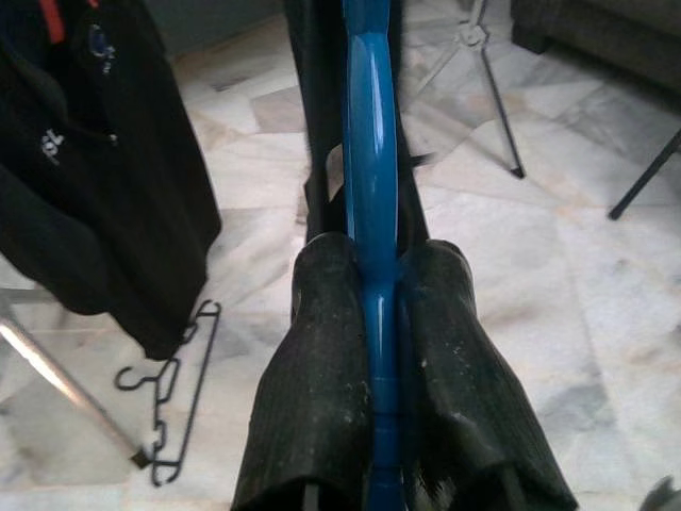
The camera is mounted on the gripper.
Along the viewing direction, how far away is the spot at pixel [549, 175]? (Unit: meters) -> 1.084 meters
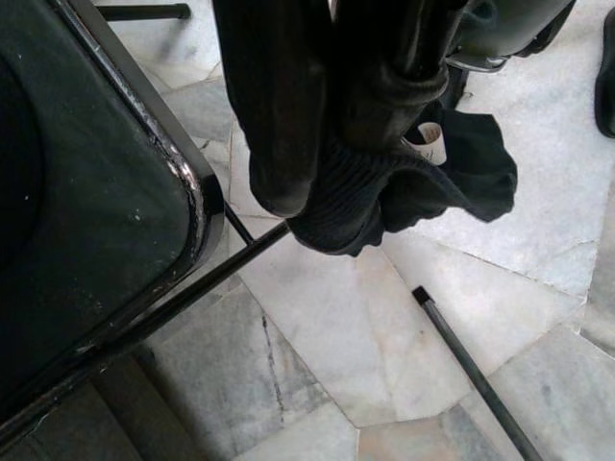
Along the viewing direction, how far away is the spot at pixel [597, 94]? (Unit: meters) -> 0.568 meters
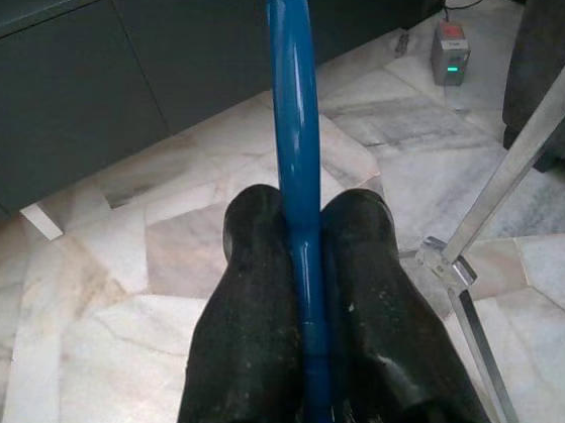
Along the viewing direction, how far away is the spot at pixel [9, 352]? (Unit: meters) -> 0.832 meters
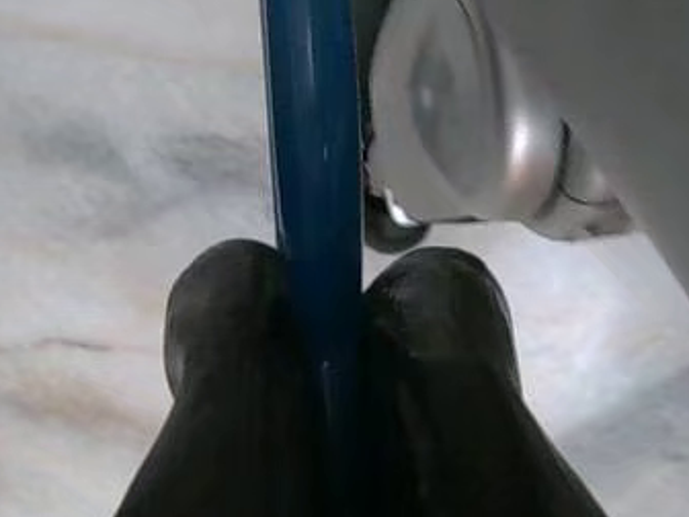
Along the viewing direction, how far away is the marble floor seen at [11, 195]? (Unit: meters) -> 0.558 meters
